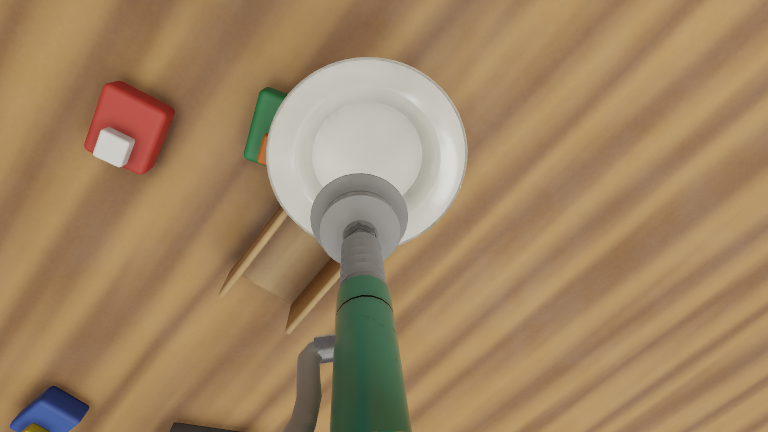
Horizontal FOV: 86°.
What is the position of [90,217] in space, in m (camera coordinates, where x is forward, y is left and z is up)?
(0.311, 0.222, -0.001)

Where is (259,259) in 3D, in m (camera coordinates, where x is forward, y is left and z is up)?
(0.327, 0.099, -0.035)

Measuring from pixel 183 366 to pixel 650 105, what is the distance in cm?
44.5

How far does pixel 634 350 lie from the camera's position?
408 mm

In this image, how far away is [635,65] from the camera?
0.957ft

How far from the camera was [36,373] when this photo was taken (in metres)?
0.369

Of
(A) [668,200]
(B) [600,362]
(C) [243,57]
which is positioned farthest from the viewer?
(B) [600,362]

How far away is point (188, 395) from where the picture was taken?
1.287 feet

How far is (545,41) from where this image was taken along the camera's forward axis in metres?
0.281

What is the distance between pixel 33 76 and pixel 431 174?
0.266 meters

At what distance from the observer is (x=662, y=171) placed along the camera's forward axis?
32.8cm

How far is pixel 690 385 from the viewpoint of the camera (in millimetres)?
435

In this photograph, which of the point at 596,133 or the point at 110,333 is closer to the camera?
the point at 596,133

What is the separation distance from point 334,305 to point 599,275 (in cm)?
23.6

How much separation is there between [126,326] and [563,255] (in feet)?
1.250

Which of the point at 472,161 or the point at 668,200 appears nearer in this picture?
the point at 472,161

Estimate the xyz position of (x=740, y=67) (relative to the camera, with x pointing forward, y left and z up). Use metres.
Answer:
(0.297, -0.257, 0.107)

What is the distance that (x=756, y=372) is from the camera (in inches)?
17.05

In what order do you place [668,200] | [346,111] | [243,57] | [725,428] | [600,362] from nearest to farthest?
[346,111] < [243,57] < [668,200] < [600,362] < [725,428]

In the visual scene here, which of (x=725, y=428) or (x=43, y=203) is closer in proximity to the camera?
(x=43, y=203)

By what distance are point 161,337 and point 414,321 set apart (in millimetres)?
224

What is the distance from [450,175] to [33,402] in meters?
0.418

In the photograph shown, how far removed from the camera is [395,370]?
0.099m
